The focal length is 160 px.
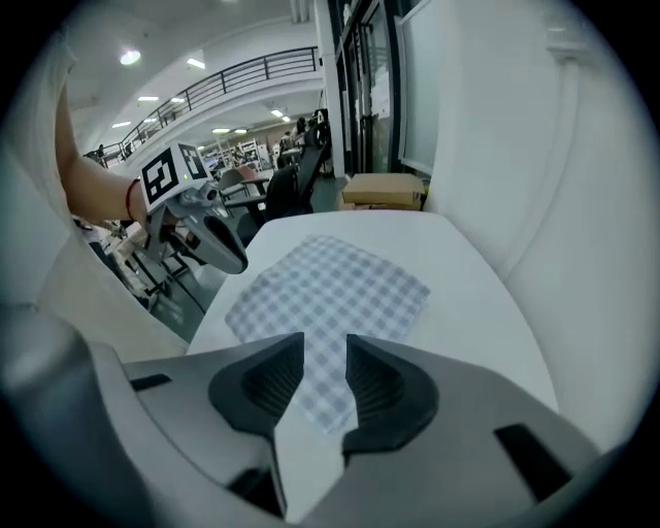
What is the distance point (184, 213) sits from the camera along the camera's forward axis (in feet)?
0.486

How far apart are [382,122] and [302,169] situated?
1.071 m

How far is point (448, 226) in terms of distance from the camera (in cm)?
38.8

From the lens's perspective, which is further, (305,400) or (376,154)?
(376,154)

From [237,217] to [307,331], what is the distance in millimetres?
3011

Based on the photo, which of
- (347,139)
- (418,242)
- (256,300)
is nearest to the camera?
(256,300)

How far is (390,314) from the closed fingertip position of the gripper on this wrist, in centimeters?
15.5

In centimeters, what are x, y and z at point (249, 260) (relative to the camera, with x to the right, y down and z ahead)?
(-18.6, 0.2, 35.1)

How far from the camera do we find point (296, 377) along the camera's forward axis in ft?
0.328

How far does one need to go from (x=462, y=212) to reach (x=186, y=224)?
0.613 metres

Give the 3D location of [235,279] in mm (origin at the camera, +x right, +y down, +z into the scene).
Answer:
(-195, 44, 306)

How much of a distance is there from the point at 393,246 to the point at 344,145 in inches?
146.20

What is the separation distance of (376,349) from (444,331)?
184mm

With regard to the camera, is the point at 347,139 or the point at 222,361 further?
the point at 347,139

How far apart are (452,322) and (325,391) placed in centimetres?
20.7

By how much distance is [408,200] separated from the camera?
47.5 cm

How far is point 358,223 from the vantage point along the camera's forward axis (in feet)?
1.417

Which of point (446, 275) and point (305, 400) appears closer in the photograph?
point (305, 400)

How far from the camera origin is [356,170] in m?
2.491

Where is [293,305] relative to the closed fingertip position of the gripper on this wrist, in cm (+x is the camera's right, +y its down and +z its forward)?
(-4.8, 2.3, 14.2)

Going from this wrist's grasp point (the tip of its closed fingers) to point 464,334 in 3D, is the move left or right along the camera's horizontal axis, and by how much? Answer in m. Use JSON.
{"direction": "right", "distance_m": 0.212}

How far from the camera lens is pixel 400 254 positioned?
0.319 metres

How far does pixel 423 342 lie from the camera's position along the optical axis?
180 mm

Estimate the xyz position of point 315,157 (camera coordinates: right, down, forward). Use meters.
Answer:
(-0.072, -0.632, 0.859)

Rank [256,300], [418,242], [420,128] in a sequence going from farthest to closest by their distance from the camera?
[420,128] → [418,242] → [256,300]

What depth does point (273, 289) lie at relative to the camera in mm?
277

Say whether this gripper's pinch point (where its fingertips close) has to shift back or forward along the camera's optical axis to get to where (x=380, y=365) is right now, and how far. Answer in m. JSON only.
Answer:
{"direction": "back", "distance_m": 0.037}
